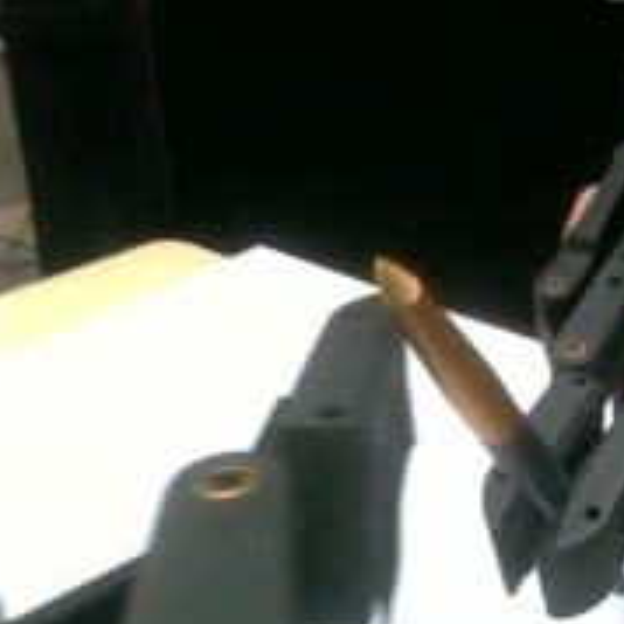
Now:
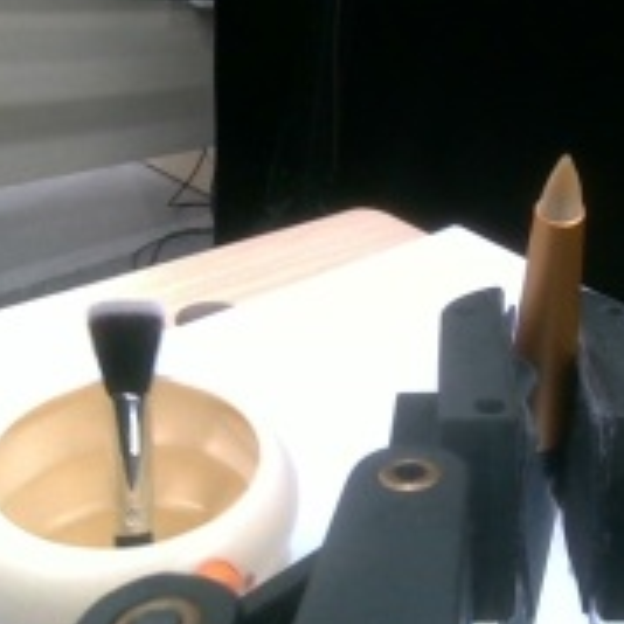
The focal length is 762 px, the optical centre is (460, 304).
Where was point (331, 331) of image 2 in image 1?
[99, 376]
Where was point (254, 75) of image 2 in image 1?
[64, 116]
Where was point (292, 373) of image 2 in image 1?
[43, 430]
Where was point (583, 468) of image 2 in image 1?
on the gripper
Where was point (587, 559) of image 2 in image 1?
on the gripper
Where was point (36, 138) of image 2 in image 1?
out of view
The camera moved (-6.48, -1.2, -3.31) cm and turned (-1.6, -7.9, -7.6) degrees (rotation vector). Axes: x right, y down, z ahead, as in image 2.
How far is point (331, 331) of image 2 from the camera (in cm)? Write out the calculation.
Match in image 1: (99, 376)
Lens distortion: small
Without the rotation = (99, 376) rotated by (1.6, 7.9, 7.6) degrees = (216, 312)
Parallax in x = 216 − 331 = -115 px
Pixels from centre = 216 − 460 = -244 px
Depth = (focal length × move right − pixels from centre × move ahead) ÷ parallax = (762 × (-6.48) − (-244) × (-3.31)) ÷ (-115) = (-4937.76 − 807.64) ÷ (-115) = -5745.4 ÷ (-115) = 50.0 cm
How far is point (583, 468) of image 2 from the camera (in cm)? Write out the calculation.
Match in image 1: it moves with the camera, so can't triangulate
Estimated depth ≈ 8.4 cm
